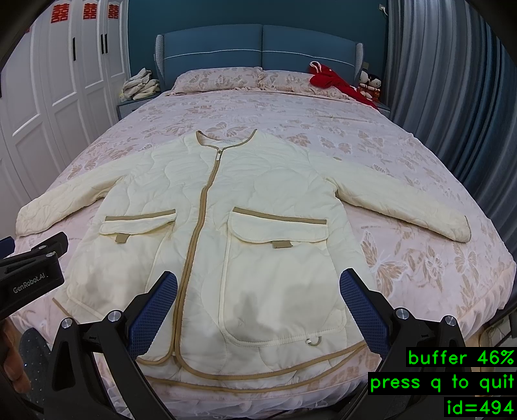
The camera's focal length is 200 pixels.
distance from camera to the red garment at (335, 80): 120.9 centimetres
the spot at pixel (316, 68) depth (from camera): 129.9 centimetres
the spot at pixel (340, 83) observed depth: 124.1 centimetres
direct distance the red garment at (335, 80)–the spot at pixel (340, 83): 6.2 centimetres
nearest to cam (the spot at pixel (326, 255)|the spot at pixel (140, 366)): the spot at pixel (140, 366)
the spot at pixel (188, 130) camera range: 65.5 centimetres
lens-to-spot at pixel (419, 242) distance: 32.1 centimetres
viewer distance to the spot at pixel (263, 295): 23.1 centimetres
